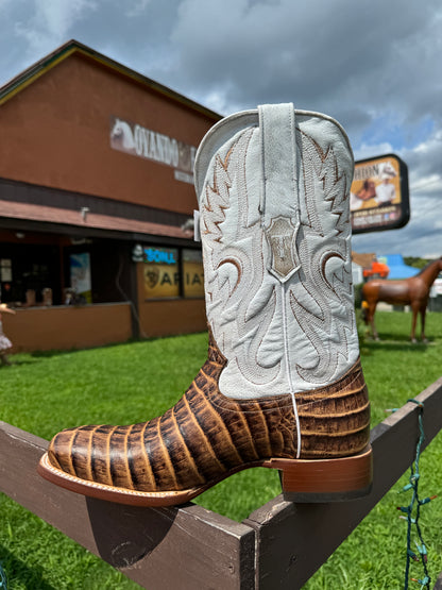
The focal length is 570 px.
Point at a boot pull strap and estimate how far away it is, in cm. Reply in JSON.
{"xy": [279, 188], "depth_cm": 51.9}
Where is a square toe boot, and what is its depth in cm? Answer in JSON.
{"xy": [255, 331], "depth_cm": 52.9}
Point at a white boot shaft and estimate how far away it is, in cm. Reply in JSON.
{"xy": [278, 249], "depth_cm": 52.0}
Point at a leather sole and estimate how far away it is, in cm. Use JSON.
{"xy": [292, 481], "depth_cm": 51.0}
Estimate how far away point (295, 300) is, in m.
0.53
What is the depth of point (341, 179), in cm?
54.4
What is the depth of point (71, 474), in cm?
53.2
